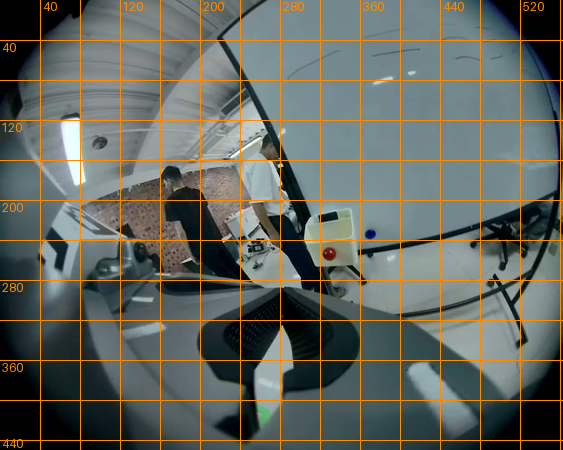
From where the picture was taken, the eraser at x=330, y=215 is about 0.361 m away.
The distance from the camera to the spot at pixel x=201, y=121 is 1.598 m.
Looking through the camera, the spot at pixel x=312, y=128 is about 0.288 m away.
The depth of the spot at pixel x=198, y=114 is 1.410 m.
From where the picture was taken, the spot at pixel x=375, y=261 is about 1.212 m away.
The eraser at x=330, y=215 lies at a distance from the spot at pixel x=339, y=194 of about 0.063 m.
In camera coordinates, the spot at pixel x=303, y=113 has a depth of 0.277 m.
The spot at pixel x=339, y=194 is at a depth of 0.340 m.
